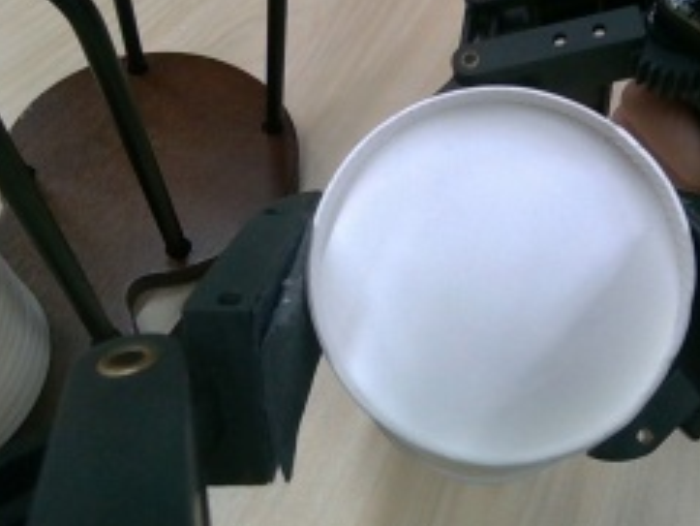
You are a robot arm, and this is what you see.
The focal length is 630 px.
Set the gripper width for the white paper cup located at (503, 251): how wide is it? No need to be exact.
0.05 metres
Estimate the camera's range to the white paper cup located at (503, 251). No need to be exact.
0.09 metres
